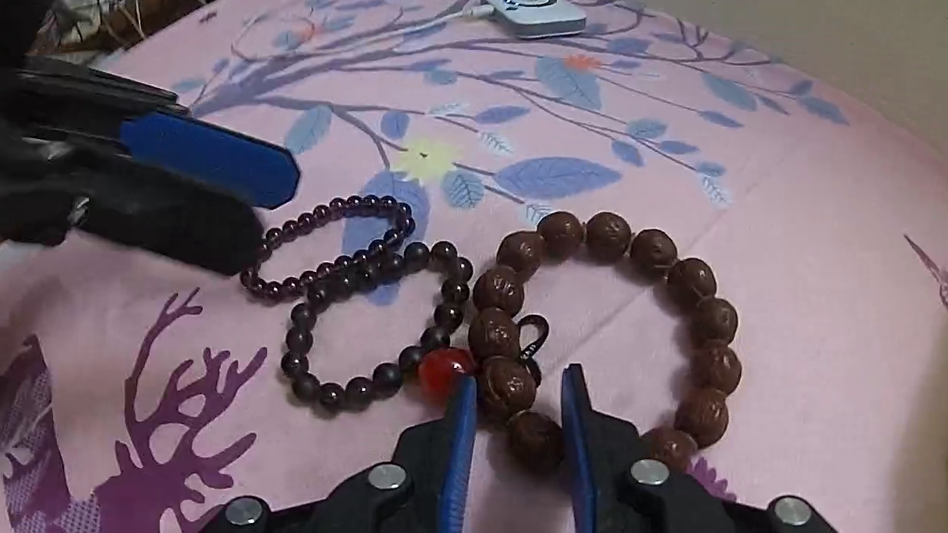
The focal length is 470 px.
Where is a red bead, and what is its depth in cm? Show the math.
Location: (442, 365)
Edges: (424, 391), (464, 349)
Span in pixels = √((464 − 424)² + (391 − 349)²) = 58 px
Physical span ≈ 1.7 cm
Depth = focal length × physical span / span in pixels = 470 × 1.7 / 58 = 13.8 cm
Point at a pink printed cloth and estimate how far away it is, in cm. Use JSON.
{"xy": [122, 404], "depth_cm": 12.7}
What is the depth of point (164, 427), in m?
0.12
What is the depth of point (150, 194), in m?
0.07
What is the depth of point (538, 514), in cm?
11.4
